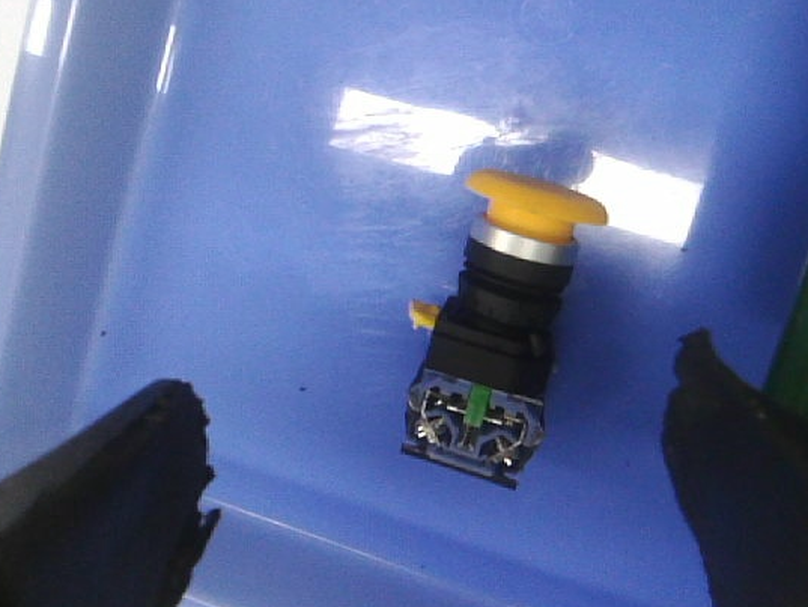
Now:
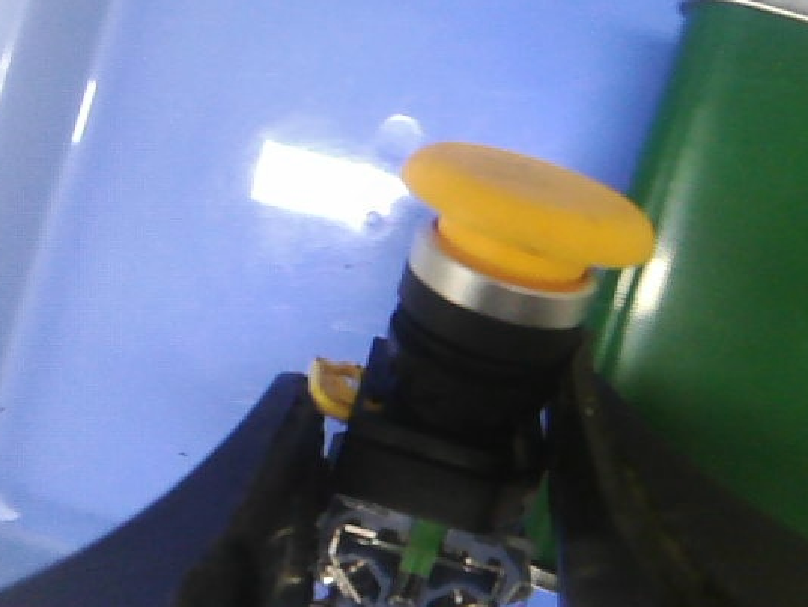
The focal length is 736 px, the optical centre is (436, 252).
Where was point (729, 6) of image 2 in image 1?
out of view
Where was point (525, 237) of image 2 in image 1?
moved
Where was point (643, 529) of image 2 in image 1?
on the gripper
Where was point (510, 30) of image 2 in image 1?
out of view
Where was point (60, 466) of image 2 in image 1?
hidden
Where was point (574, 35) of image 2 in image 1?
out of view
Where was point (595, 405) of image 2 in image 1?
on the gripper
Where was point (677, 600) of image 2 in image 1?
on the gripper
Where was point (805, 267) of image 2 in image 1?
out of view
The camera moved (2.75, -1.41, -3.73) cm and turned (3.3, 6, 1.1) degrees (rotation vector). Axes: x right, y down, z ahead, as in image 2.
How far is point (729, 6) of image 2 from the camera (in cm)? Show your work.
Match in image 1: out of view, so can't triangulate
Depth ~ 18.1 cm
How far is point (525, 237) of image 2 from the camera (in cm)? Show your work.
Match in image 1: it moved, so can't triangulate
Depth ~ 11.0 cm
